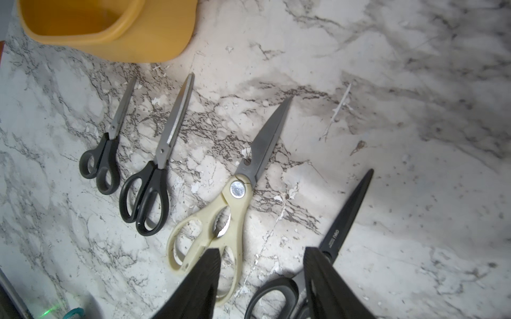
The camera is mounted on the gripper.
Fingertips to the small black-handled scissors at pixel x=96, y=167, what's the distance (inches)? Round it.
9
Along the gripper's forward direction, how far do the fingertips have left to the black-bladed scissors at pixel x=290, y=286 (inches)? Round it.
1
The black-bladed scissors at pixel x=290, y=286: left or right of the hand?
right
Using the camera on the wrist, should the hand be nudged up or down to point right at the black-bladed scissors at pixel x=290, y=286?
down
